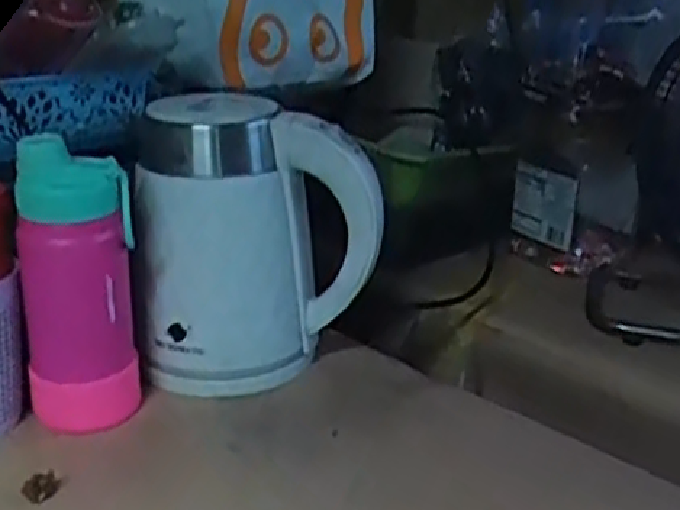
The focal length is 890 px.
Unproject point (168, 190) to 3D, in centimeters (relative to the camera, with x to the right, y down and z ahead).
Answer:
(-12.8, -4.8, 67.3)

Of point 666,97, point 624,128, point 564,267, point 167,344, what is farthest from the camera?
point 564,267

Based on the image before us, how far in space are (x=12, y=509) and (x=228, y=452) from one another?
14.3cm

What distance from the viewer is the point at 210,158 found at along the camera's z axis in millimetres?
681

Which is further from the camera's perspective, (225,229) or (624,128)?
(624,128)

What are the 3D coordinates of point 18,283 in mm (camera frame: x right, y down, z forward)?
(-223, 20, 624)

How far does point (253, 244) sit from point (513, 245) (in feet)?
1.503

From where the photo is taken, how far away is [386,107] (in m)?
1.164

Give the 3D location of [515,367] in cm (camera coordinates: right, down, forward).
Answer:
(17.2, 11.0, 86.8)

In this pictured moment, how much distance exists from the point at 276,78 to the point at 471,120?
0.282m

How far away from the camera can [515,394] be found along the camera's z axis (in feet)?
2.951

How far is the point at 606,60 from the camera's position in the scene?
96.9 cm

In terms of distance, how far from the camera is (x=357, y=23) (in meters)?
0.895

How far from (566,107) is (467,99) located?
142 mm

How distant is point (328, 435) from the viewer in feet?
2.139

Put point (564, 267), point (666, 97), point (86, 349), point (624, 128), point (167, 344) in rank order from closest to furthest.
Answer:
point (86, 349)
point (167, 344)
point (666, 97)
point (624, 128)
point (564, 267)

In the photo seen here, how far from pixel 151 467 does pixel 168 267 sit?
6.09 inches

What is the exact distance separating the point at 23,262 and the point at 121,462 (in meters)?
0.152

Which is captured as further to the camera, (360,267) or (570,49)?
(570,49)

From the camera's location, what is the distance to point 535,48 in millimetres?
996

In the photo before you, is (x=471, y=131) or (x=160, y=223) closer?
(x=160, y=223)

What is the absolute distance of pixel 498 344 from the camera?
34.34 inches

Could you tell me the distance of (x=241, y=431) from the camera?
25.83 inches
